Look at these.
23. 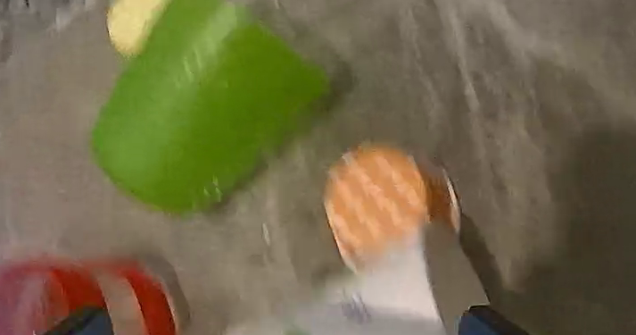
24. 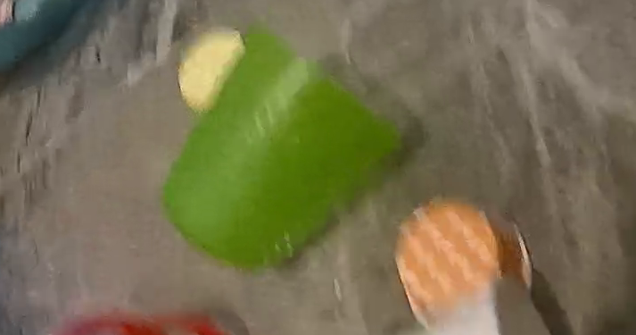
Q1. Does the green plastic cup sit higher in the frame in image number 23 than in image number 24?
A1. yes

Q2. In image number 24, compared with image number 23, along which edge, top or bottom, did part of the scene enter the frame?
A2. top

